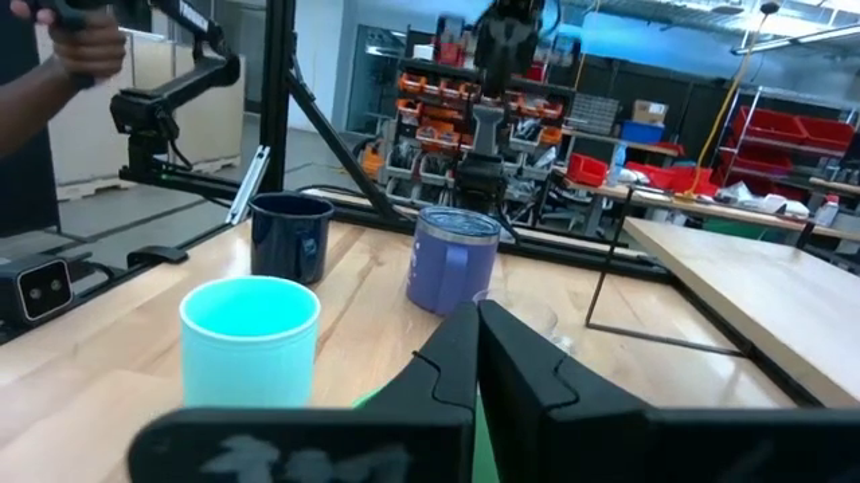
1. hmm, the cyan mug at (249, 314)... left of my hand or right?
Left
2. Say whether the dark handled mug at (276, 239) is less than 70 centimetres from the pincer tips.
Yes
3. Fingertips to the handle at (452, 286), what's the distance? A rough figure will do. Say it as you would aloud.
Thirty-six centimetres
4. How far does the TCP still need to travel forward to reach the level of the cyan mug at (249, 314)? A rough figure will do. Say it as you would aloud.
Nineteen centimetres
